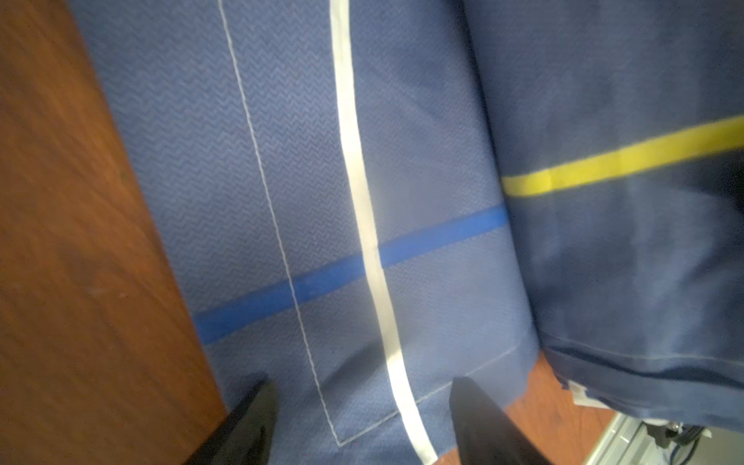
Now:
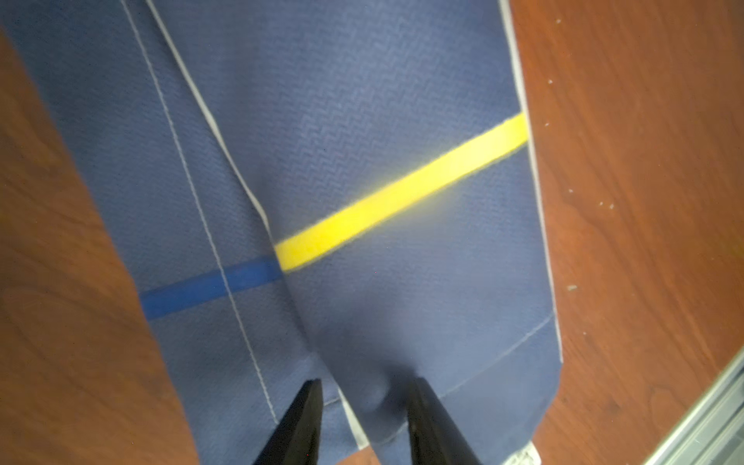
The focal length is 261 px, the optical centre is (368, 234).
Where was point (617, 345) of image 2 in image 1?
hidden
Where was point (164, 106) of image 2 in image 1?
out of view
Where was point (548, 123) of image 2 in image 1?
hidden
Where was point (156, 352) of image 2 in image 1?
[107, 223]
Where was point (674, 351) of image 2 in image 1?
hidden
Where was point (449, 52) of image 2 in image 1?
out of view
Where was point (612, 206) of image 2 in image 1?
hidden
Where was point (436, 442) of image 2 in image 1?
on the gripper
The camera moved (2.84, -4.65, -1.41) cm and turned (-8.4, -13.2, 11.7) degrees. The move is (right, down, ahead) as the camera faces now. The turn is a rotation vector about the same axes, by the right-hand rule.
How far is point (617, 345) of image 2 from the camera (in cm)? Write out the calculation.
Match in image 1: hidden, so can't triangulate
Depth by eye ≈ 16.7 cm
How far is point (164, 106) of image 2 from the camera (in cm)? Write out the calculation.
Match in image 1: out of view, so can't triangulate
Depth by eye ≈ 8.5 cm
